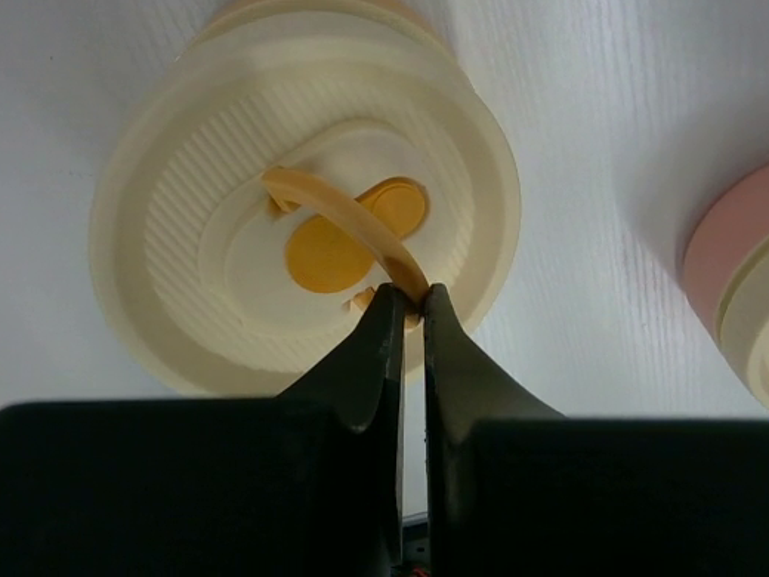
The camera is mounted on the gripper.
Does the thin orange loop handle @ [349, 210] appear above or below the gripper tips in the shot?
above
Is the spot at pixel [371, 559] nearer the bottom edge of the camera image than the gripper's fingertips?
yes
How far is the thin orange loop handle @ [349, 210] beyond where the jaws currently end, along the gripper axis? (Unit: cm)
1.3 cm
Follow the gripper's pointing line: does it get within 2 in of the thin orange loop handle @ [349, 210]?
yes
